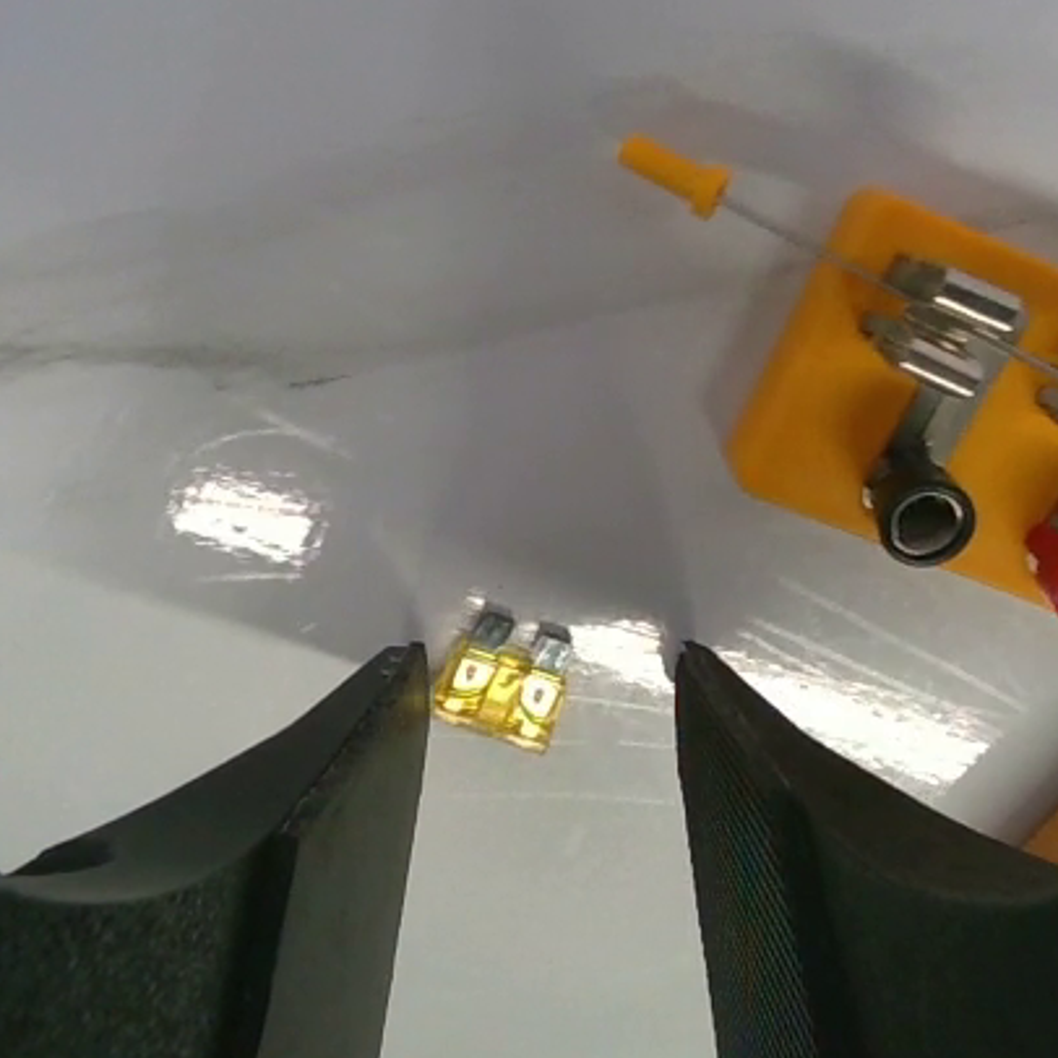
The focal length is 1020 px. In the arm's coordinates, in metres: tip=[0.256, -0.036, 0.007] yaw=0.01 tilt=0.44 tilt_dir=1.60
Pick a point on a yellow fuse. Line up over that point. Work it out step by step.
Yellow fuse: at (506, 681)
Going straight down, the gripper lands at: (507, 653)
Error right in the image ≈ 0.000 m
Error up in the image ≈ -0.005 m
Image right, in the arm's axes = (cos(yaw), sin(yaw)) = (cos(0.01), sin(0.01)) = (1.000, 0.010)
Image up, in the arm's axes = (-sin(yaw), cos(yaw)) = (-0.010, 1.000)
Move = error right · image right + error up · image up = 0.000 · (1.000, 0.010) + (-0.005) · (-0.010, 1.000) = (0.000, -0.005) m
Target = tip + move = (0.256, -0.036) + (0.000, -0.005) = (0.256, -0.041) m
Length of the move = √(0.000² + (-0.005)²) = 0.005 m
Already lined up (within 0.02 m)? 0.005 < 0.02, so yes
